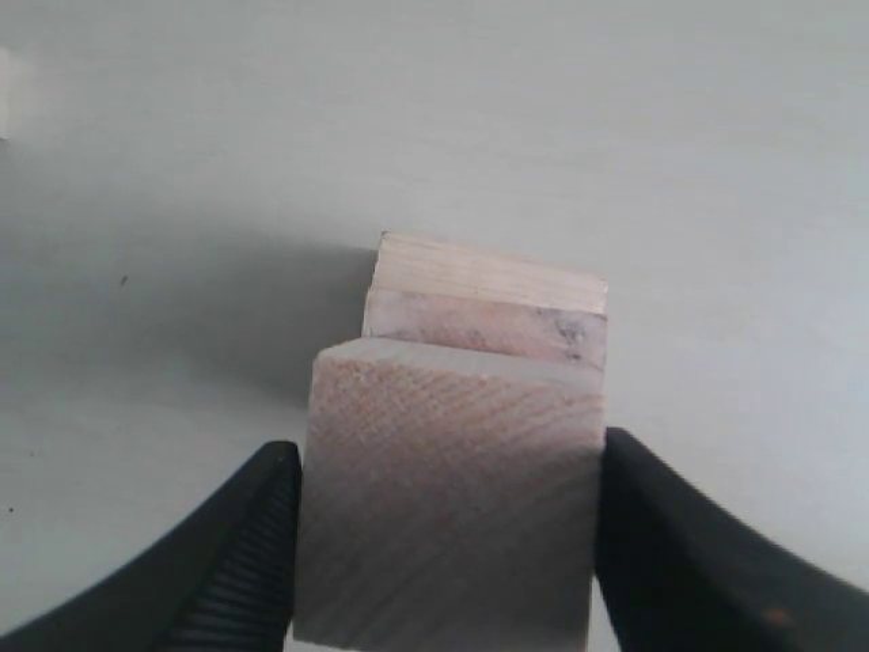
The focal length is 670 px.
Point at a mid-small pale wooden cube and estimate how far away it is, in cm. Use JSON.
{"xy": [454, 458], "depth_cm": 10.6}
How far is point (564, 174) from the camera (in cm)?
31.5
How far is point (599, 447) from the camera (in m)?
0.108
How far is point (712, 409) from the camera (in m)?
0.319
